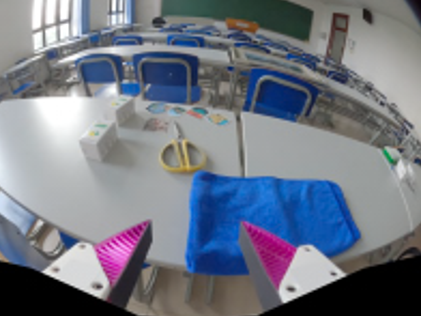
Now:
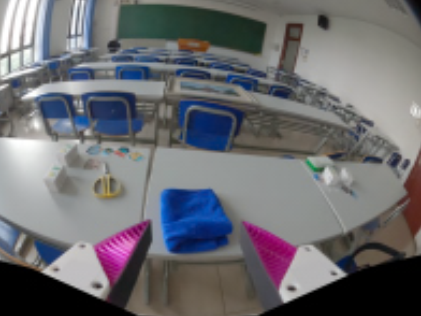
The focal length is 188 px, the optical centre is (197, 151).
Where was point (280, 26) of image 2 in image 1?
[327, 15]
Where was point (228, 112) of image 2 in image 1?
[303, 87]
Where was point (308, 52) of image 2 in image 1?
[355, 44]
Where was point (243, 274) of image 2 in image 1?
hidden
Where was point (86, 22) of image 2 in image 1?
[128, 0]
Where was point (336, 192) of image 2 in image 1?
[405, 188]
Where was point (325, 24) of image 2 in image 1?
[369, 19]
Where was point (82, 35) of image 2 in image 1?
[124, 12]
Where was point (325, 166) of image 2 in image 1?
[398, 159]
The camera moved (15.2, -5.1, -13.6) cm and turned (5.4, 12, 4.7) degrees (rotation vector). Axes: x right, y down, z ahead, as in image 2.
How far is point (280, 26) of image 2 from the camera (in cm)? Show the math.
In image 1: (327, 15)
Lens distortion: too large to triangulate
Estimated depth ≈ 578.8 cm
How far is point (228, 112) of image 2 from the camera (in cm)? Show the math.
In image 1: (303, 87)
Lens distortion: too large to triangulate
Estimated depth ≈ 104.7 cm
